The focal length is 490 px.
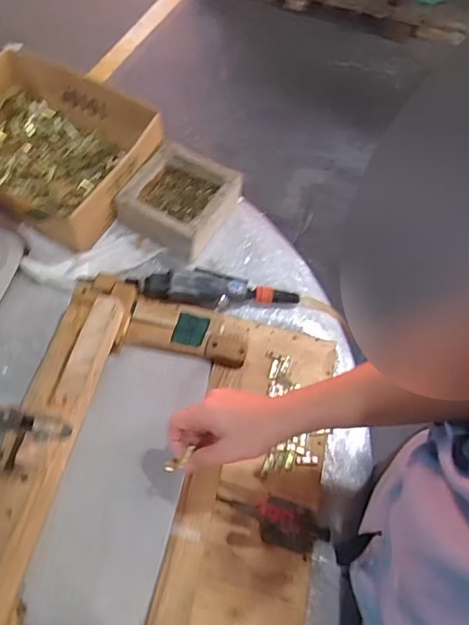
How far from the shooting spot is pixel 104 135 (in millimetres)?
966

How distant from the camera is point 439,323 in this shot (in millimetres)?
1905

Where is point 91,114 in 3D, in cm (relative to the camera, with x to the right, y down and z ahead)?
(-28.7, -39.8, 95.0)

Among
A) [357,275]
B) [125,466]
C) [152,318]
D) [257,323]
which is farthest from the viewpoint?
[357,275]

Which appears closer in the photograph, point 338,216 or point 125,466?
point 125,466

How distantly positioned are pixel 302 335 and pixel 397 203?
1.236 m

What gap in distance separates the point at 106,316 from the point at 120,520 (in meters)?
0.256

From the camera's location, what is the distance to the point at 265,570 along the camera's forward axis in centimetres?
64.5

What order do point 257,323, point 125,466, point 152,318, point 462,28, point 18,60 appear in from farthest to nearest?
point 462,28
point 18,60
point 257,323
point 152,318
point 125,466

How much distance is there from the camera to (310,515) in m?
0.674

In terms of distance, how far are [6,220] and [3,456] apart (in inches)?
17.18

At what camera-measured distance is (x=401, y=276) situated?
1883 mm

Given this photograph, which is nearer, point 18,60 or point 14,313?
point 14,313

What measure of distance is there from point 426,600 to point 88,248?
692 millimetres

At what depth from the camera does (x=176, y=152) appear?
87.8cm

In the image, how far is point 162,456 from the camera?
0.634m

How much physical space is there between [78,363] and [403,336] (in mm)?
1534

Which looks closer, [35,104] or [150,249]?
[150,249]

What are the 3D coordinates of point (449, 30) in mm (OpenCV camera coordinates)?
(970, -1286, 2274)

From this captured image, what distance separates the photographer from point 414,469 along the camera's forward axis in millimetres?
475

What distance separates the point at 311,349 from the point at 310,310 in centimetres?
7.8

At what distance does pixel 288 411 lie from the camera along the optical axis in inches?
21.80

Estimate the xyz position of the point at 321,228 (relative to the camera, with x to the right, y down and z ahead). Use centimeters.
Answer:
(31.8, -31.5, 186.0)
